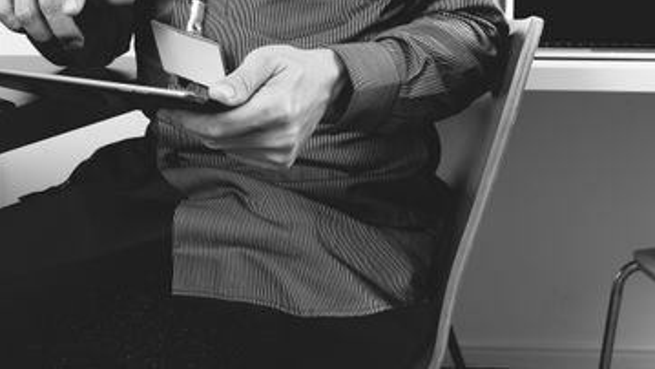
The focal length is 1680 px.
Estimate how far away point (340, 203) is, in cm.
175.7
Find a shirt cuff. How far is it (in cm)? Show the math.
Pixel: (367, 84)
Edges: (365, 130), (367, 42)
Size in pixels = sqrt((367 - 365)**2 + (130 - 42)**2) = 88 px
Physical size ~ 8.7 cm
Depth = focal length * physical size / size in pixels = 1680 * 8.7 / 88 = 166.1 cm
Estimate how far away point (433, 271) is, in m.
1.784
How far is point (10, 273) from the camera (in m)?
1.695
